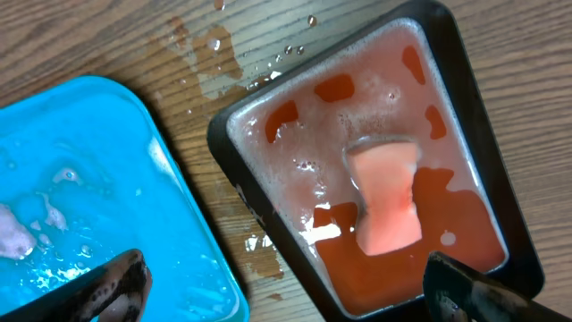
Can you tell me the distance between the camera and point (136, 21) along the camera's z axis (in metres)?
0.232

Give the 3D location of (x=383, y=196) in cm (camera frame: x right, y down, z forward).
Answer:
(8.0, 2.9, 23.1)

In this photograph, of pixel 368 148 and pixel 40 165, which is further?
pixel 40 165

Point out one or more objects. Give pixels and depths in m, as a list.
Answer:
- pink sponge (386,191): 0.230 m
- turquoise tray (108,161): 0.272 m

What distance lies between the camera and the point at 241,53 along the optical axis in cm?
23.5

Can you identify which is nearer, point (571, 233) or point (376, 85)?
point (376, 85)

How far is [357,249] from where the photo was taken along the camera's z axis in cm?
28.2

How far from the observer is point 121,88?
0.236 meters

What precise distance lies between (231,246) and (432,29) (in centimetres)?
26.1

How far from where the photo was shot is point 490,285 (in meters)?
0.068

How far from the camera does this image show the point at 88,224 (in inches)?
11.70

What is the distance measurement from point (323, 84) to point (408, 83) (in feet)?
0.218

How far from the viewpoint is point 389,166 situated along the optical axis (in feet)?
0.733

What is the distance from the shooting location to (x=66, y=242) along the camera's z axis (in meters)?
0.306

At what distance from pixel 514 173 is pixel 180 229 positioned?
31.5 cm

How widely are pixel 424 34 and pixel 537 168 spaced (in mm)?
159

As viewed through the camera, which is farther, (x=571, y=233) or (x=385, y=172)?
(x=571, y=233)

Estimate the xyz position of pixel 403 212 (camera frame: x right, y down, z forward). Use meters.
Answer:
(0.099, 0.044, 0.237)
